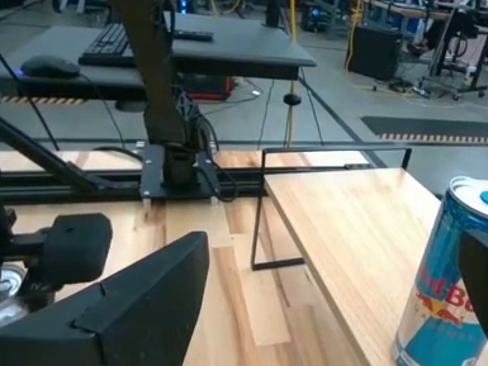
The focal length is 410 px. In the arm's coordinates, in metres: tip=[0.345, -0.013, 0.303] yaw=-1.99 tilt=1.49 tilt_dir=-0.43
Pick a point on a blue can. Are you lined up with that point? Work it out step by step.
Blue can: pixel (440, 285)
Where the gripper would land, going straight down: below the picture
Gap right in the picture ≈ 0.082 m
Gap up in the picture ≈ 0.094 m
Picture right, in the arm's axes = (cos(yaw), sin(yaw)) = (cos(-1.99), sin(-1.99)) = (-0.407, -0.913)
Picture up, in the arm's axes = (-sin(yaw), cos(yaw)) = (0.913, -0.407)
Move = gap right * picture right + gap up * picture up = 0.082 * (-0.407, -0.913) + 0.094 * (0.913, -0.407) = (0.052, -0.113) m
Goal = tip + move = (0.345, -0.013) + (0.052, -0.113) = (0.397, -0.126) m
Length of the move = sqrt(0.052^2 + (-0.113)^2) = 0.124 m
Lined up (within 0.02 m)? 0.124 >= 0.02, so no
